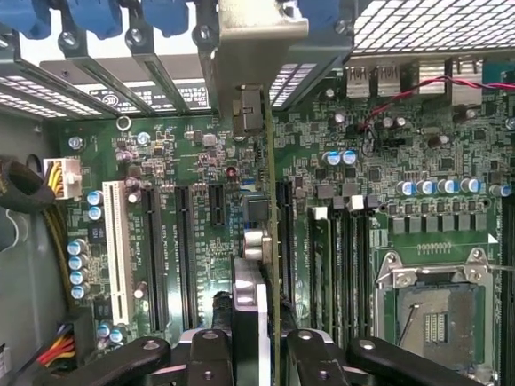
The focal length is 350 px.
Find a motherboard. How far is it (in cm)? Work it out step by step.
Location: (389, 210)
Edge pixels: (68, 209), (501, 239)
Span in pixels = √((501 - 68)² + (239 - 209)²) = 434 px
Physical span ≈ 27.4 cm
Depth = focal length × physical span / span in pixels = 350 × 27.4 / 434 = 22.1 cm
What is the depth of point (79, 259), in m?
0.210
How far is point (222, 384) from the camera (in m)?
0.079
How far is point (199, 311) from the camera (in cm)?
22.1
